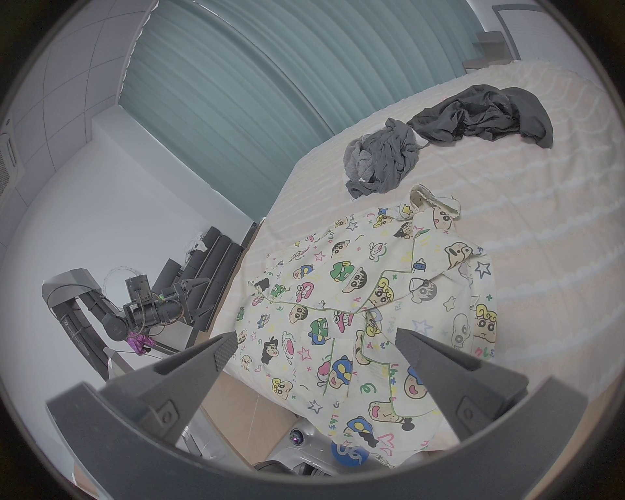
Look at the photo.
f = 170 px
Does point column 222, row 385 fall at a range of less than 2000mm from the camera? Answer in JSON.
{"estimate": true}

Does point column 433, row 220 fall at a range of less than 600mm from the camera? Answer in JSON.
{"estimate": true}

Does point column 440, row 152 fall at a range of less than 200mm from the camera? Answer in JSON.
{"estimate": false}

